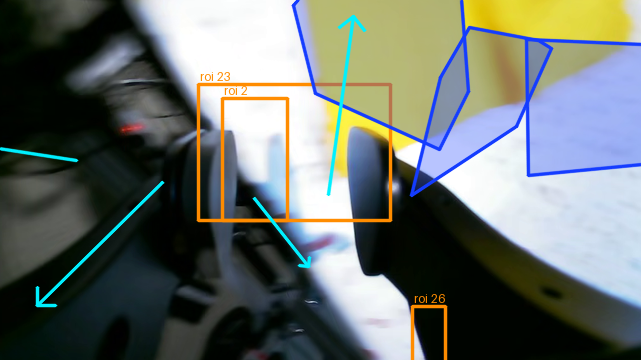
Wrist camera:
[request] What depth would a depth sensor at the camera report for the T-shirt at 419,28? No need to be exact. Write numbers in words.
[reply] twenty-four centimetres
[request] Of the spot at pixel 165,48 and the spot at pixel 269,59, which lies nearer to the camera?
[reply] the spot at pixel 165,48
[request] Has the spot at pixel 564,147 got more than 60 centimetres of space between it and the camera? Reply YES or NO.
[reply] NO
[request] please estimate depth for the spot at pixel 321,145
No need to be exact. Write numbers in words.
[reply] twenty-two centimetres
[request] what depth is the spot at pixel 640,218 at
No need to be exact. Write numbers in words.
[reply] forty-four centimetres
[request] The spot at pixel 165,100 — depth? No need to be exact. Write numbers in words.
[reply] seventeen centimetres
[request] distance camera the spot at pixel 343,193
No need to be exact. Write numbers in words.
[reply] twenty-three centimetres
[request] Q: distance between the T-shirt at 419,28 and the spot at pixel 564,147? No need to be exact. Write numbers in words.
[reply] twenty centimetres
